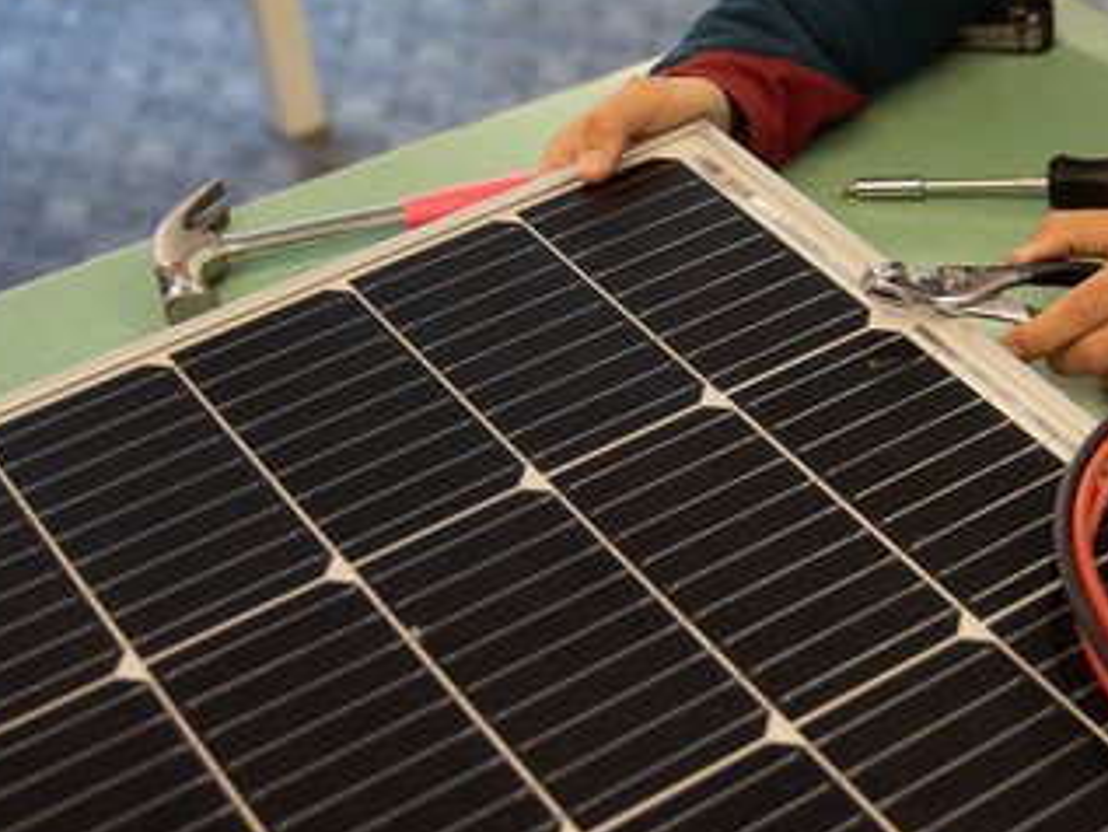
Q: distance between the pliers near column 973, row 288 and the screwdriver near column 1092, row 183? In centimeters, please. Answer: 15.8
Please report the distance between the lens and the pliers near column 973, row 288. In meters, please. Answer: 1.203
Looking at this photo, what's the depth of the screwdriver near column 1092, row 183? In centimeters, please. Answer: 133.0
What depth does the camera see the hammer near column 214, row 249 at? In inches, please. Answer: 52.3
